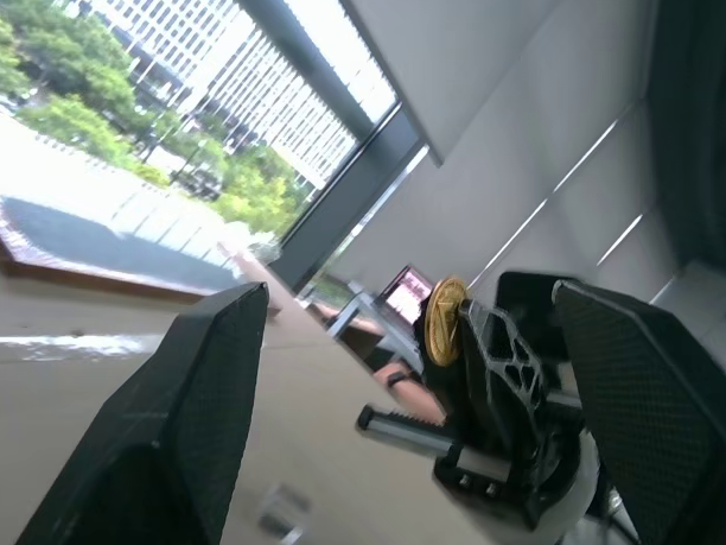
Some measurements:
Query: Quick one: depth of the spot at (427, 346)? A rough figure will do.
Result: Approximately 6 in
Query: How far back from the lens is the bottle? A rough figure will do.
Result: Not in frame
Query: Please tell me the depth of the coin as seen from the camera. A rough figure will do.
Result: Approximately 6 in
